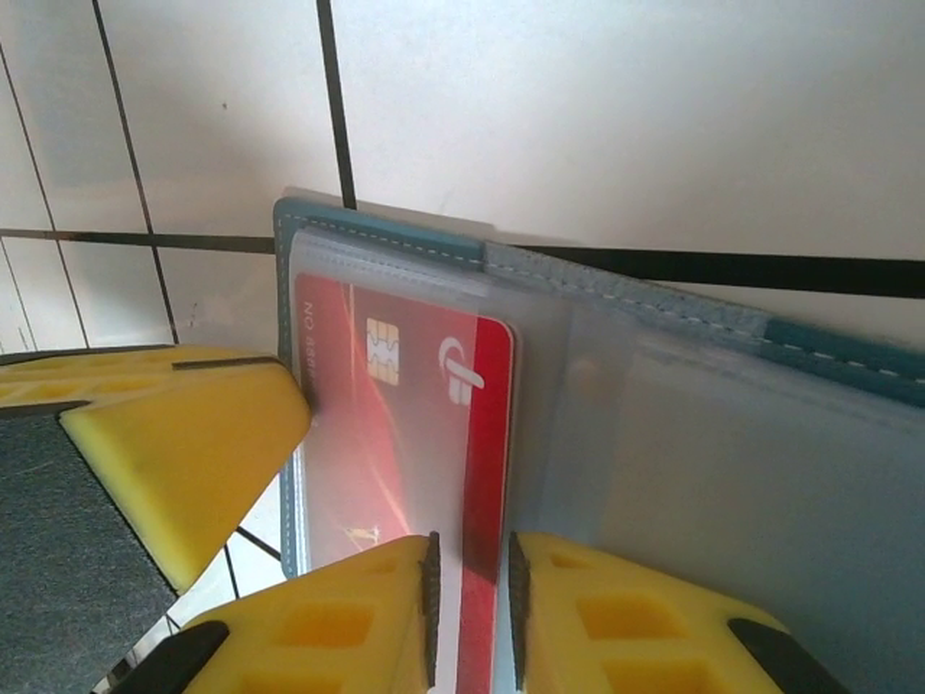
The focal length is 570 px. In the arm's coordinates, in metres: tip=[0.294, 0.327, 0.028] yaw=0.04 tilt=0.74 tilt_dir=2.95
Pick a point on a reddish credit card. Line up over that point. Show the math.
Reddish credit card: at (392, 420)
Where the gripper would land: (491, 551)
Error right in the picture ≈ -0.022 m
Error up in the picture ≈ 0.018 m
Picture right, in the arm's axes = (cos(yaw), sin(yaw)) = (cos(0.04), sin(0.04)) = (0.999, 0.040)
Picture up, in the arm's axes = (-sin(yaw), cos(yaw)) = (-0.040, 0.999)
Move = error right × picture right + error up × picture up = -0.022 × (0.999, 0.040) + 0.018 × (-0.040, 0.999) = (-0.023, 0.017) m
New position = tip + move = (0.294, 0.327) + (-0.023, 0.017) = (0.271, 0.344) m
Distance to move = √((-0.023)² + 0.017²) = 0.029 m
Lined up already (within 0.02 m)? 0.029 ≥ 0.02, so no
